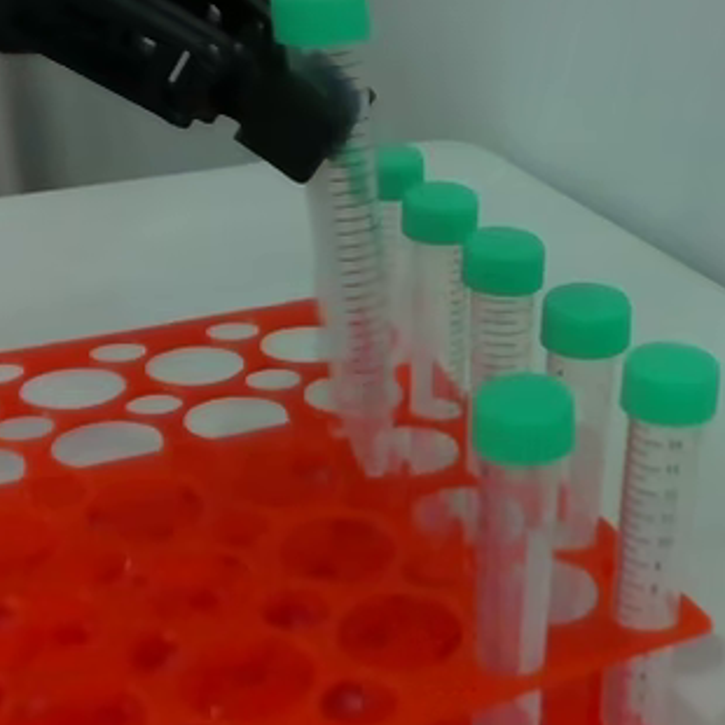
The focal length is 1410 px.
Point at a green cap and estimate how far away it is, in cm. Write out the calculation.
Location: (667, 375)
Opposite edges: (623, 385), (719, 385)
Span in the image = 719 - 623 = 96 px
Real span ≈ 2.1 cm
Depth = focal length × real span / span in the image = 1410 × 2.1 / 96 = 30.8 cm
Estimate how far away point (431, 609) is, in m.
0.388
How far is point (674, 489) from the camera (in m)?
0.326
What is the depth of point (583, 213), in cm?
74.5
